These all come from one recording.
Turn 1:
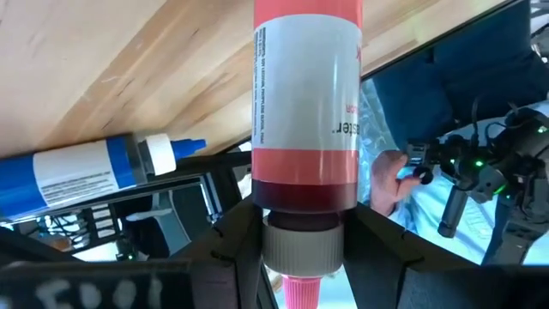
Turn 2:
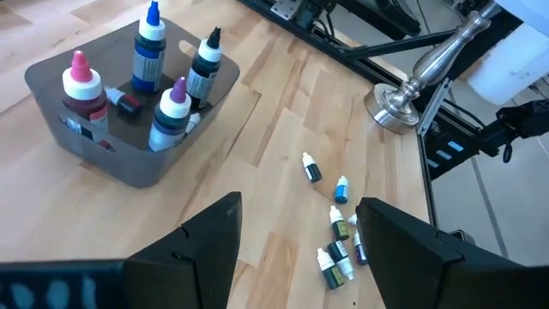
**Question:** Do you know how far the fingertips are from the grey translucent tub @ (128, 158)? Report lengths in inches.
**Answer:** roughly 8.3 in

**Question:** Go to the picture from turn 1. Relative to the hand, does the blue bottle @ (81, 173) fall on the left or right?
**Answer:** left

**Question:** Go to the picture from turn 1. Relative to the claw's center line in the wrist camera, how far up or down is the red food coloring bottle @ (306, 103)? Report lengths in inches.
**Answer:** 1.7 in up

